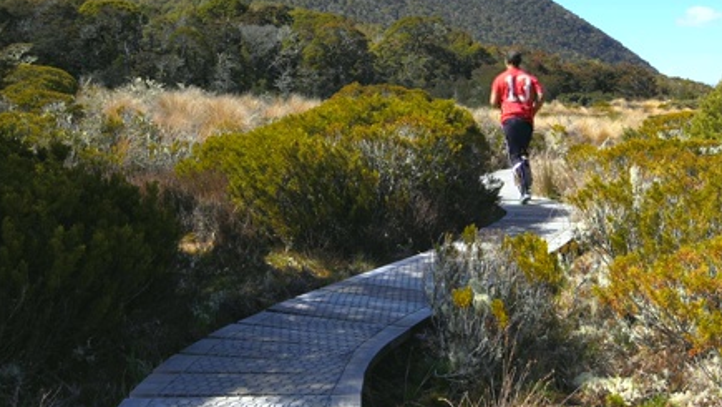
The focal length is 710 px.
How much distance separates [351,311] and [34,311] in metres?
1.81

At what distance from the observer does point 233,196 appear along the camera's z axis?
20.5 feet

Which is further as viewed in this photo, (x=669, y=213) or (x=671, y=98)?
(x=671, y=98)

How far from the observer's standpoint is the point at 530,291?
3919mm

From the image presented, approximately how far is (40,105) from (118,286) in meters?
9.98

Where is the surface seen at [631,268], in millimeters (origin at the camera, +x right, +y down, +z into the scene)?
(1333, 319, 3433)

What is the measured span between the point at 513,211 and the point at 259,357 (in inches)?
192

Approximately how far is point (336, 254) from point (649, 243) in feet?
9.05

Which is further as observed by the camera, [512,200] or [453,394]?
[512,200]

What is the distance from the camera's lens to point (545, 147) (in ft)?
47.5

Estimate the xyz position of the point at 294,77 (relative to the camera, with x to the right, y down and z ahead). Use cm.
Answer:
(-275, -528, 2987)

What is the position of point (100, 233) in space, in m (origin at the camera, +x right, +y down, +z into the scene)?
(-1.25, 0.14, 3.51)

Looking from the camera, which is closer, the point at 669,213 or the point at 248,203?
the point at 669,213

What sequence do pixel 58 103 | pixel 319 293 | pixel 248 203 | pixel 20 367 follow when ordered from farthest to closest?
pixel 58 103
pixel 248 203
pixel 319 293
pixel 20 367

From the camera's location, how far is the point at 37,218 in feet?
11.9

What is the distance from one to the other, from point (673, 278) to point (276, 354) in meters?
2.02

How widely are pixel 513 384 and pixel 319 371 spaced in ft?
3.25

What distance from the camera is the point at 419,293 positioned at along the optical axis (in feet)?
15.9

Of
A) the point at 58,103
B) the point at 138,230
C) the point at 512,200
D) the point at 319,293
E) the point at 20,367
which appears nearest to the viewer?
the point at 20,367

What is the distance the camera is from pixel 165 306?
4.32m

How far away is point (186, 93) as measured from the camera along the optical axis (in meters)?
16.4

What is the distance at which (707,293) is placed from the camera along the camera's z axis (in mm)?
3181

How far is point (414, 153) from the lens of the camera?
6.63 metres
